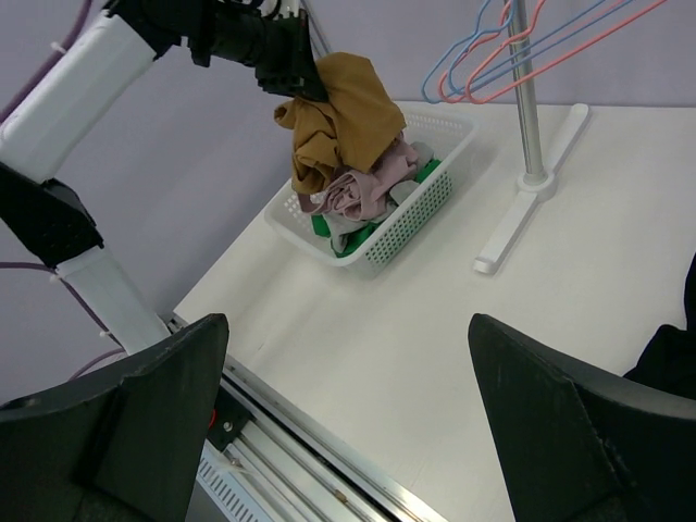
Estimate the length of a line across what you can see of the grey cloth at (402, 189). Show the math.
True span ≈ 4.2 cm
Edge pixels: (393, 199), (412, 181)
Span in pixels = √((412 − 393)² + (199 − 181)²) = 26 px
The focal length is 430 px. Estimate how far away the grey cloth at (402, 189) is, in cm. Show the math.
Distance from the camera = focal length × true span ÷ span in pixels = 430 × 4.2 ÷ 26 = 69.5 cm
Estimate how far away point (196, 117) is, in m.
0.875
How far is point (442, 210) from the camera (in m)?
0.746
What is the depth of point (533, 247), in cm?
62.2
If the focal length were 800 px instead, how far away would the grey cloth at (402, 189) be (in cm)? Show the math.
Distance from the camera = focal length × true span ÷ span in pixels = 800 × 4.2 ÷ 26 = 129.2 cm
